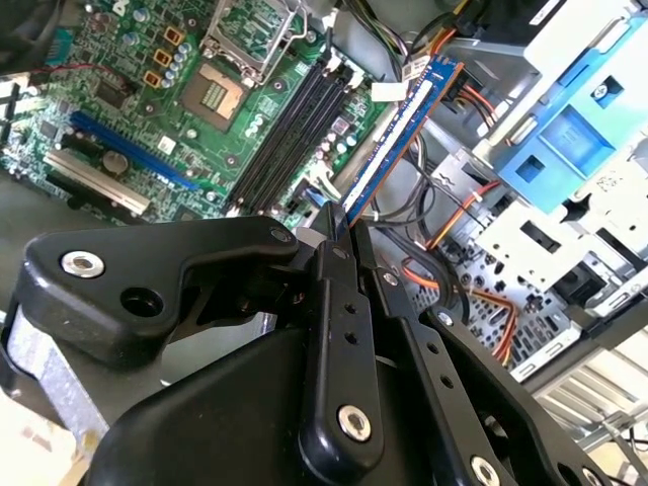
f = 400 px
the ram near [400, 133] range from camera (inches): 5.9
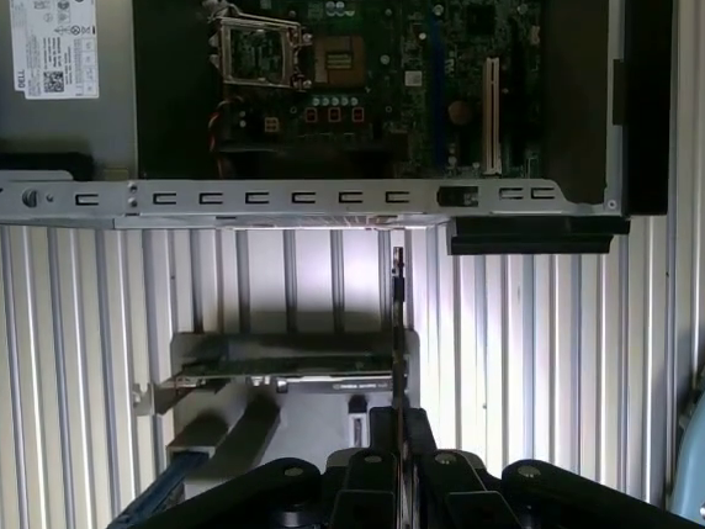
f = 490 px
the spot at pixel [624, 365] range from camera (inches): 15.8
